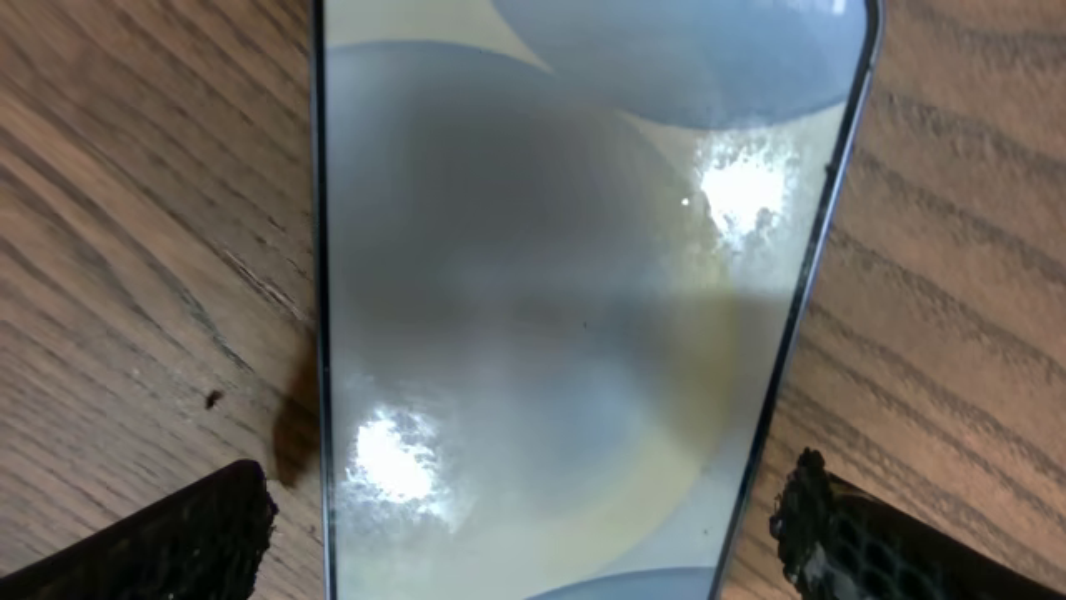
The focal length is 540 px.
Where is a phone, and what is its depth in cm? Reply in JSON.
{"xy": [583, 150], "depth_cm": 8.3}
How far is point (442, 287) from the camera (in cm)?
8.9
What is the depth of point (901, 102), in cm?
8.3
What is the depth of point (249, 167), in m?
0.08
